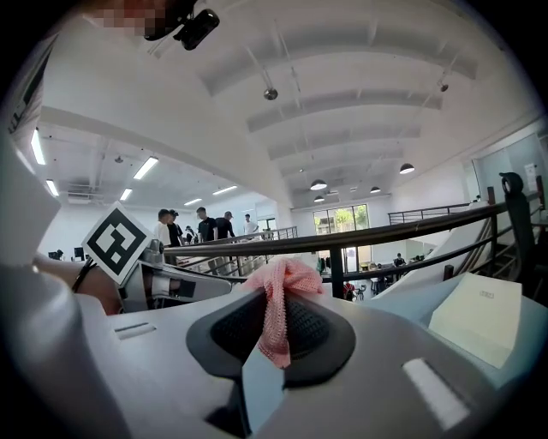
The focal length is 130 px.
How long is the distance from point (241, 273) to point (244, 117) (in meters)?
3.753

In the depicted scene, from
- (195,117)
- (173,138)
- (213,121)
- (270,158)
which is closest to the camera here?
(173,138)

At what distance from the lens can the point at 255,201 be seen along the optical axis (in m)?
5.981

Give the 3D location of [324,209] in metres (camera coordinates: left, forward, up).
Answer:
(-3.019, 7.126, 0.814)

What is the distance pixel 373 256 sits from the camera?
665.3 cm

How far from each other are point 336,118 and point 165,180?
22.563ft

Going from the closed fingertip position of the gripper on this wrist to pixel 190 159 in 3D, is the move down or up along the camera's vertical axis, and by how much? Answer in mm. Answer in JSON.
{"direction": "up", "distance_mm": 999}

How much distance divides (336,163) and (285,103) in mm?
3699

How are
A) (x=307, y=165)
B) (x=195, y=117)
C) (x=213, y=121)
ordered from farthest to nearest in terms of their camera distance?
(x=307, y=165), (x=213, y=121), (x=195, y=117)

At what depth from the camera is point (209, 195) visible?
606.7 centimetres

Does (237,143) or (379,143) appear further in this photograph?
(379,143)

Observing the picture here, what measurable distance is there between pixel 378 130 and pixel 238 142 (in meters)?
4.690

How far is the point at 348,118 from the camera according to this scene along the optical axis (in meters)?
2.894

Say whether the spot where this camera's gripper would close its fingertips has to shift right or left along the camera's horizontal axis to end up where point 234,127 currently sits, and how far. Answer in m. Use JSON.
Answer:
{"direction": "left", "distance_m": 0.876}

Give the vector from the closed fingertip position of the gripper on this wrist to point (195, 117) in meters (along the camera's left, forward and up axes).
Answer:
(1.192, 1.415, 1.711)

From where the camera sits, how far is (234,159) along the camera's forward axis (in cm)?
256.0

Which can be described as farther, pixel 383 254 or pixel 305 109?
pixel 383 254

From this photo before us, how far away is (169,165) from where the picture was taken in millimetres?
3721

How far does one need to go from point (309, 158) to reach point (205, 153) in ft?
14.635

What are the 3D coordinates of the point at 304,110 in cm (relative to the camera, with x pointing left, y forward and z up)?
(-80.8, 260.9, 286.3)

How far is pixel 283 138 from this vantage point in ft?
12.576

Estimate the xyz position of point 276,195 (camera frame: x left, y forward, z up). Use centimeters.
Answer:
(-15.5, 521.1, 113.5)

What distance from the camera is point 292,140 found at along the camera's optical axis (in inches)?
155.61

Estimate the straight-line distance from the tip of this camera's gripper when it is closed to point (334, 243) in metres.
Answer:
0.588

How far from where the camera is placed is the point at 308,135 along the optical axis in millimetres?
3714

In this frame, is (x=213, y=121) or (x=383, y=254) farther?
(x=383, y=254)

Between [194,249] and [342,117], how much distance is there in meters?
4.627
